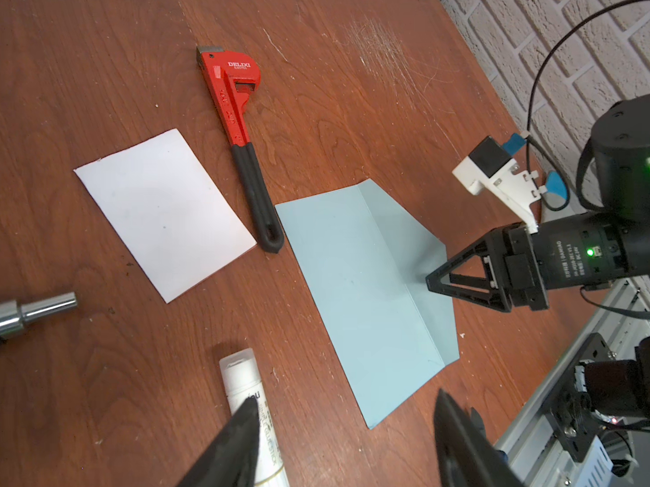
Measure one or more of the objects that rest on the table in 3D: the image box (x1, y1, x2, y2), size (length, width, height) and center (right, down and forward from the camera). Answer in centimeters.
red pipe wrench: [197, 46, 284, 253]; [21.9, 5.5, 2.2]; [-7.5, -9.6, 32.0] cm

